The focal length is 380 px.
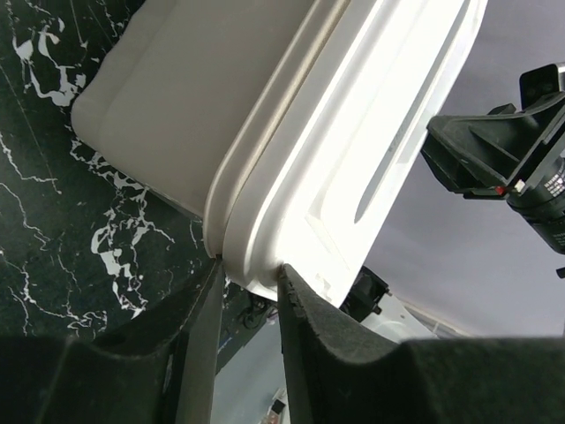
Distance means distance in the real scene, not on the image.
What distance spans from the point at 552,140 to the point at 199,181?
32.5 cm

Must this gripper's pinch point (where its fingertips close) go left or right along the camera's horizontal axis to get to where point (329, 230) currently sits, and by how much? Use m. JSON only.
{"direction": "right", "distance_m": 0.036}

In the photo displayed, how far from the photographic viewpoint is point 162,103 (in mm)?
167

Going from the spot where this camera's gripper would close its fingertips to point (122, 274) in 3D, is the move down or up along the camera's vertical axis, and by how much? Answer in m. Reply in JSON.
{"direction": "down", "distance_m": 0.032}

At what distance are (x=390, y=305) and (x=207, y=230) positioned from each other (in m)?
0.472

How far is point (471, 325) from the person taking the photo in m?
0.835

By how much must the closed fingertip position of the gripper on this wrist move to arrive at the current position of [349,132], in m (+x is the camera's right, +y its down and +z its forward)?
(0.040, -0.051, 0.007)

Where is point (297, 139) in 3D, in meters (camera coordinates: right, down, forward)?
(0.005, -0.025, 0.132)

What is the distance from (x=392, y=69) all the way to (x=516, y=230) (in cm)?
63.1

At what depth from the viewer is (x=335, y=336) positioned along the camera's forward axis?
0.073 meters

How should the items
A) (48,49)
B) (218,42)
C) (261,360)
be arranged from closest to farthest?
1. (218,42)
2. (48,49)
3. (261,360)

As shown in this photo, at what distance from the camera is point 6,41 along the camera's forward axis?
17.6 centimetres

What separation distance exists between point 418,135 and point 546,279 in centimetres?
56.9

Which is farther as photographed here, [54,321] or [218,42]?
[54,321]

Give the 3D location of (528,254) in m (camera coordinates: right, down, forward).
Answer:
(0.429, 0.075, 0.696)

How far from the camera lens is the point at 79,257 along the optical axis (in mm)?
261

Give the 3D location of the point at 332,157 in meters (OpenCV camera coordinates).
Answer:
(0.019, -0.021, 0.150)

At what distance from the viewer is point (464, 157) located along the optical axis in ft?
1.077

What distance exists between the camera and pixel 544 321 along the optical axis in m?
0.742

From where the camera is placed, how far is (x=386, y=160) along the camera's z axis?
0.829 feet

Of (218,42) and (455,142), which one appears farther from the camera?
(455,142)

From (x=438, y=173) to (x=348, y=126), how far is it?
26.1cm

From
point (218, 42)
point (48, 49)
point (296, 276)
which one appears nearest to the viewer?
point (296, 276)

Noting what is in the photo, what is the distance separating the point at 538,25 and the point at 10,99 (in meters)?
0.627

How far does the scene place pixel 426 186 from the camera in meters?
0.734

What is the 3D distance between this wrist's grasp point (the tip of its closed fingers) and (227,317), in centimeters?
38.3

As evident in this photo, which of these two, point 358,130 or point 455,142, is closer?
point 358,130
